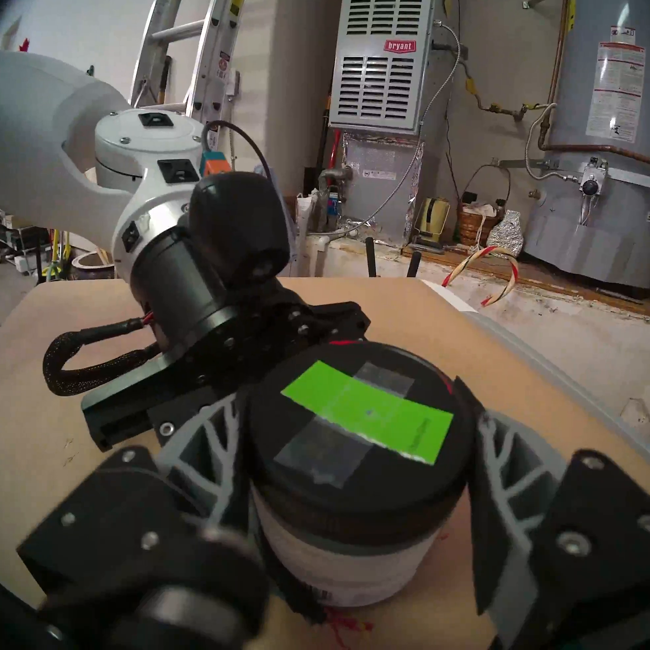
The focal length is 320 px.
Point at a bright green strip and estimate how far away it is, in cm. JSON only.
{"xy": [367, 417], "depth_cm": 9.4}
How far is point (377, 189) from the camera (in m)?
1.403
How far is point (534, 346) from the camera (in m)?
1.207
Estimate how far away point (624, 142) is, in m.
0.983
